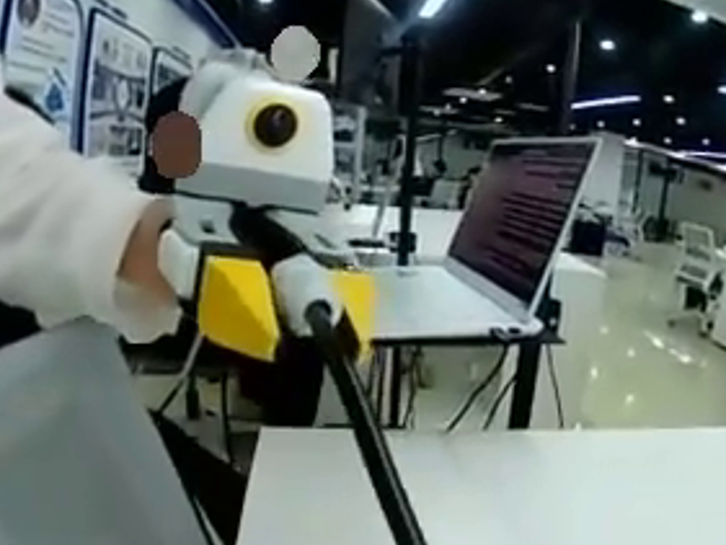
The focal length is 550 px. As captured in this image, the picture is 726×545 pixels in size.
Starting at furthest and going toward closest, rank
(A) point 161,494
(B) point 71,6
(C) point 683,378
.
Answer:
(C) point 683,378, (B) point 71,6, (A) point 161,494

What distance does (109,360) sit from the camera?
38.6 centimetres

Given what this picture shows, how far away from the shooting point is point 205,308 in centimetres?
18.9

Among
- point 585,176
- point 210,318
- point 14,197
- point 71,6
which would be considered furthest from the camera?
point 71,6

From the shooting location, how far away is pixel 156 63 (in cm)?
337.7

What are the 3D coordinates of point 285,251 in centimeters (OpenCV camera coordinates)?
(-3.4, -1.0, 24.0)

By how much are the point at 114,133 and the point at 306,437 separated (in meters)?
2.856

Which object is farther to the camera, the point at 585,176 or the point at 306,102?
the point at 585,176

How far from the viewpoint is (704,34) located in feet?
12.124

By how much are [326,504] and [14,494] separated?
33.4cm

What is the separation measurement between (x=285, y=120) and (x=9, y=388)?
0.735 ft

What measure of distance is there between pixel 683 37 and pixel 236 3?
390.2 centimetres

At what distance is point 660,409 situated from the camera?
7.882ft

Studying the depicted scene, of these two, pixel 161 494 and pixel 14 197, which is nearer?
pixel 14 197

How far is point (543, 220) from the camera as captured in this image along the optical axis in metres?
0.659

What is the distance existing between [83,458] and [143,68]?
135.42 inches

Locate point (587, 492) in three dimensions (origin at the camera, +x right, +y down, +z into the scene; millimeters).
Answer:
(251, 242, 536)

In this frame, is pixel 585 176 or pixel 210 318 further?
pixel 585 176

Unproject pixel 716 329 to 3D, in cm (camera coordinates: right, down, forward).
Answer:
(270.7, 33.2, 354.9)

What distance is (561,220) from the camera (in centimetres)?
61.7

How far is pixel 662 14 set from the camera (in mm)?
3607

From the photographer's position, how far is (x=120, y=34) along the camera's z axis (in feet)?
8.933

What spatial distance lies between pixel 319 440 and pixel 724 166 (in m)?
6.103
